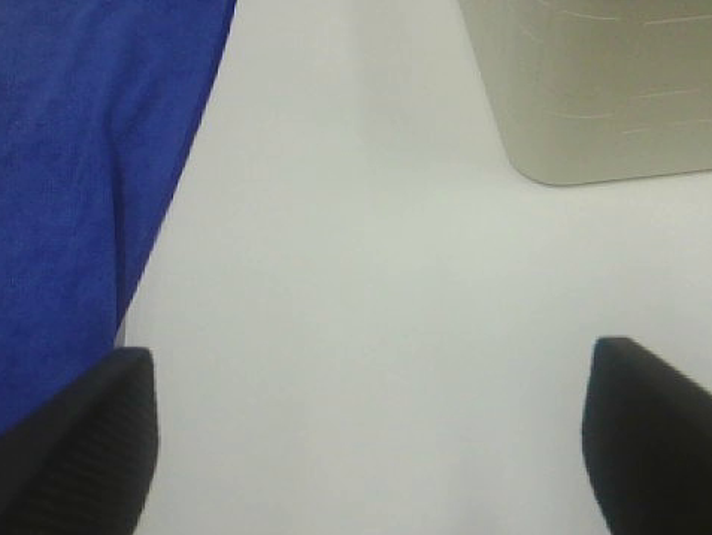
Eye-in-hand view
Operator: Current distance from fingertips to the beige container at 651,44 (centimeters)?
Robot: 29.1 cm
